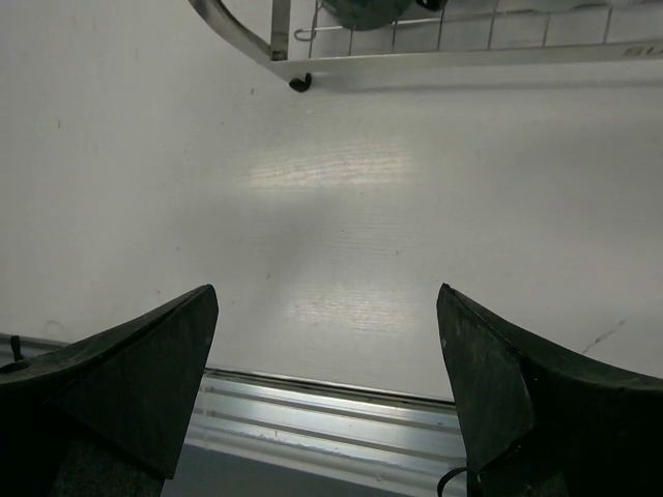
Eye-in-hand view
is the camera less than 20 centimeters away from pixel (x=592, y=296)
No
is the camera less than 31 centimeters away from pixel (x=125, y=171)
No
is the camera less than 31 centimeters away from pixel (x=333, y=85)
No
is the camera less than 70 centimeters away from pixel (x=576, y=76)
Yes
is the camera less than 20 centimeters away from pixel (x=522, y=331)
Yes
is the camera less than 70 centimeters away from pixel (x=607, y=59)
Yes
